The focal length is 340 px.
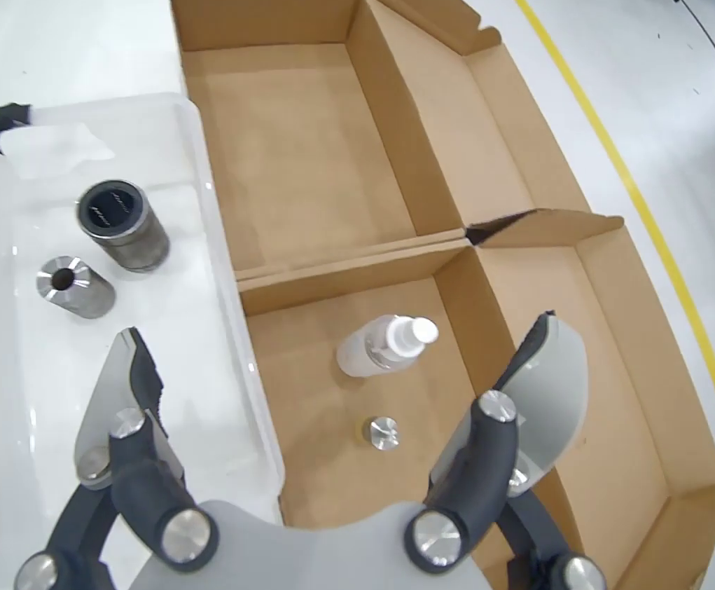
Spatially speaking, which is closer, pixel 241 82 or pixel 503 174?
pixel 241 82

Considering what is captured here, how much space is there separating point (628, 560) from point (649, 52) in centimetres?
262.7

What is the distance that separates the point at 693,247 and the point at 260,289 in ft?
6.291

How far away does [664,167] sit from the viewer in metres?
1.536

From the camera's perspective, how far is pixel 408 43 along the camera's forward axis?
0.389 metres

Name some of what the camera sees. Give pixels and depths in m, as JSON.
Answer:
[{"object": "cylinder cap", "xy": [110, 207], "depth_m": 0.245}]

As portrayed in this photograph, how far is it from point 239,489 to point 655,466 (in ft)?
1.437

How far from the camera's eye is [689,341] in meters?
1.254

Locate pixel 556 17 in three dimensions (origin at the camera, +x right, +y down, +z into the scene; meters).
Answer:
(0.996, -1.387, 1.674)

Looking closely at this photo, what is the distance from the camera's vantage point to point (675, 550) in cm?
28.3

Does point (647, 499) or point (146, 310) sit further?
point (647, 499)

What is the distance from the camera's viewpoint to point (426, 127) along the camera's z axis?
33.4 cm

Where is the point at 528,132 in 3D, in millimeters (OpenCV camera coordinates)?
(231, -220, 467)

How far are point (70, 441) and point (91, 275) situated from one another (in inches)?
5.30

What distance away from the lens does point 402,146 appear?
0.367 m

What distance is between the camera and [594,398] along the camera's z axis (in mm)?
331

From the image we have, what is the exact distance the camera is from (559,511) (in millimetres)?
269

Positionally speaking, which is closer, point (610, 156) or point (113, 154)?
point (113, 154)
